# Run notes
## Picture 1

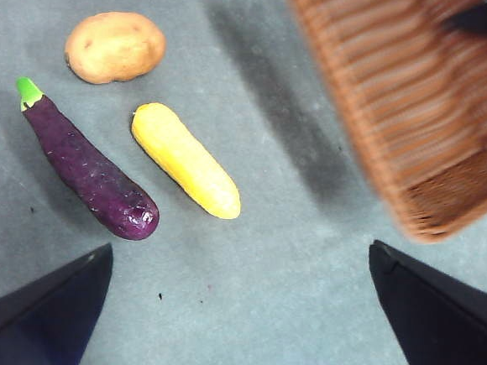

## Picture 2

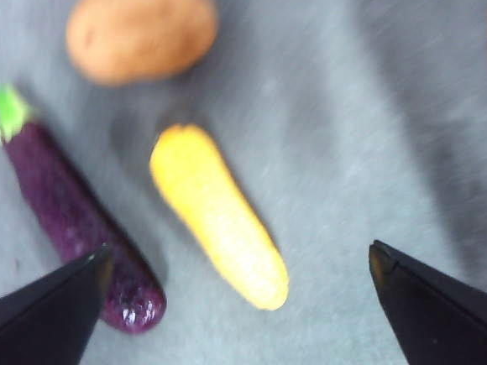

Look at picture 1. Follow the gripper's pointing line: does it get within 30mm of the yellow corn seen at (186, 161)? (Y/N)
N
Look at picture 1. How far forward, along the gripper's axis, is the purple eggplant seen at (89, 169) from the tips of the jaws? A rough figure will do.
Along where the gripper points, the separation between its tips and the purple eggplant seen at (89, 169) is 174mm.
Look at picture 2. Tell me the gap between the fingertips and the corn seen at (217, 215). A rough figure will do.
The gap from the gripper tips to the corn seen at (217, 215) is around 102mm.
